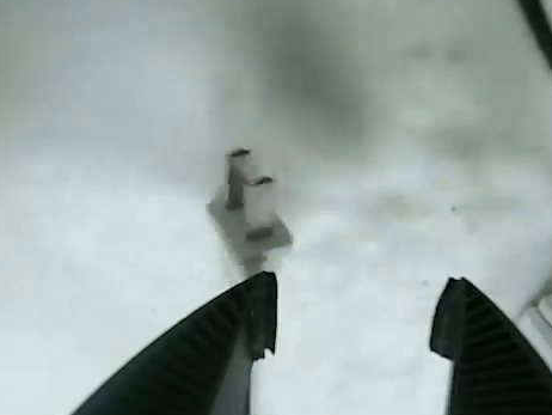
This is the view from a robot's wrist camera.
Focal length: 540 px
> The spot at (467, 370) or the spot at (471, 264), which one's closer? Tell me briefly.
Looks like the spot at (467, 370).
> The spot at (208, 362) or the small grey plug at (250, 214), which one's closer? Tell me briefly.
Looks like the spot at (208, 362).
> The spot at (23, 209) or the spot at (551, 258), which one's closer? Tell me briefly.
Looks like the spot at (23, 209).
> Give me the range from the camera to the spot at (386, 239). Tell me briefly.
14.6 cm or so.
